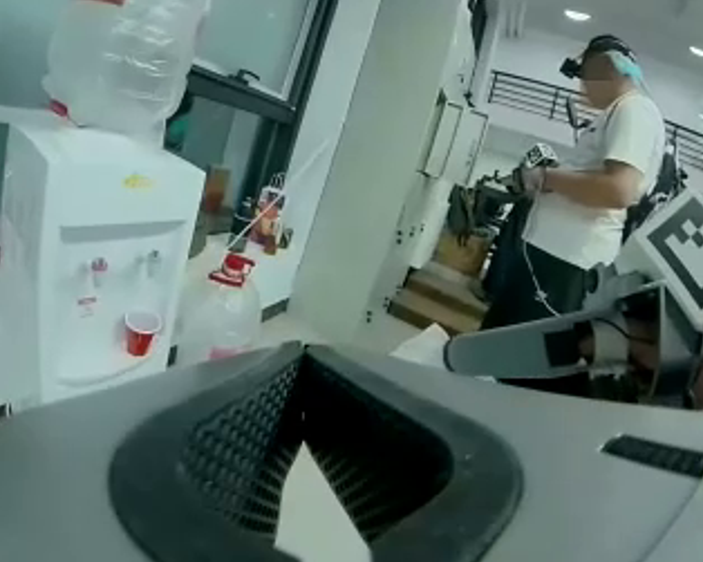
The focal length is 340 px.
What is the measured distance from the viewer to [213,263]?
131.1 centimetres

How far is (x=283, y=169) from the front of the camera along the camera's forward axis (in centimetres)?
174.0

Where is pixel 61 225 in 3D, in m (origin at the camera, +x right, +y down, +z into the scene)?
(-0.409, -0.058, 0.374)

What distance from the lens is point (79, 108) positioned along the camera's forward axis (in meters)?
0.388

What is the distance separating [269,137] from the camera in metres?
1.725

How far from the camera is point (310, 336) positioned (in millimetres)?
1826

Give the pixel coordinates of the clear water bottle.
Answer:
[139, 1]

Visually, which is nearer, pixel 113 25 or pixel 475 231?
pixel 113 25

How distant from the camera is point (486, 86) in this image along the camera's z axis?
20.865 feet

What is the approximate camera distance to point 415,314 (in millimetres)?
2479

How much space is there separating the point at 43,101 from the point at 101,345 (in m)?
0.779

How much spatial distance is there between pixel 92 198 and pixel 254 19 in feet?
4.190

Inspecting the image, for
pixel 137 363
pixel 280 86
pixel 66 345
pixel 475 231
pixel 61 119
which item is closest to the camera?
pixel 61 119

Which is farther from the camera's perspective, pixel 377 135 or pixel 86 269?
pixel 377 135

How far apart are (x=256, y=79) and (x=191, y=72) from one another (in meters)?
0.423

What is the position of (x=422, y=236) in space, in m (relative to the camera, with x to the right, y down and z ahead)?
(0.515, -0.313, 2.460)

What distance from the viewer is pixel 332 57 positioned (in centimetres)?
151.8

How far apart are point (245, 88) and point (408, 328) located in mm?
1852
